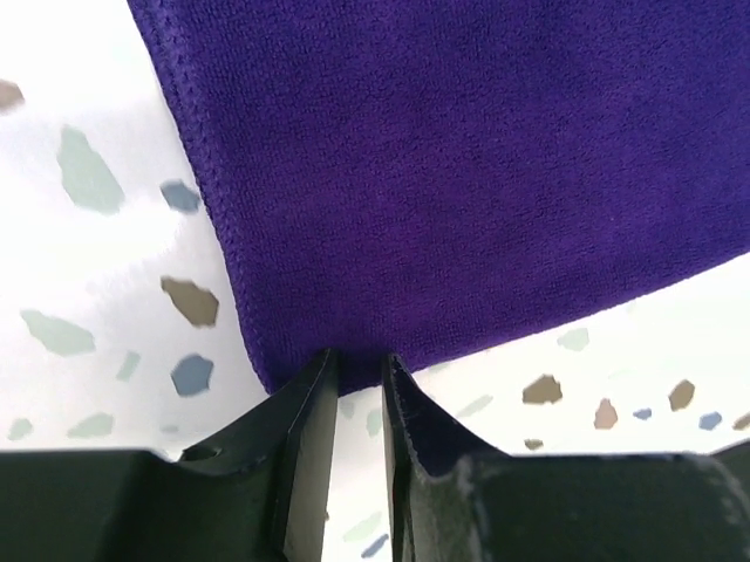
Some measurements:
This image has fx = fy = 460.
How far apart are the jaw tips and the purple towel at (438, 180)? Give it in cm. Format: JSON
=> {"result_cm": 6.2}
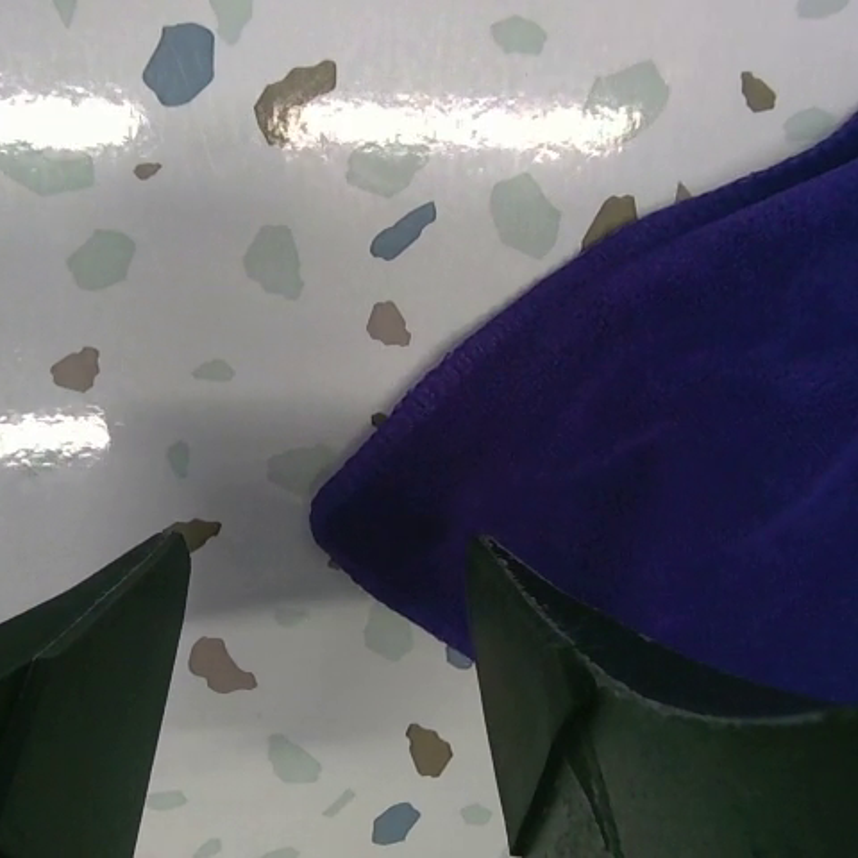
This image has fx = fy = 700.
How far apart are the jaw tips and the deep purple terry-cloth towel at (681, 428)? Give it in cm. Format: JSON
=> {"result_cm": 8.9}
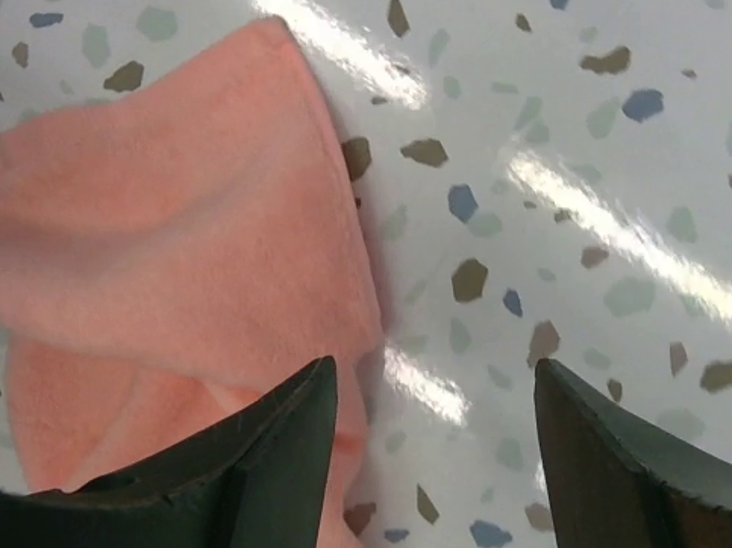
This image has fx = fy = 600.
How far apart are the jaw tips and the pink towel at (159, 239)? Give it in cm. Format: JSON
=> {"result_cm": 15.0}
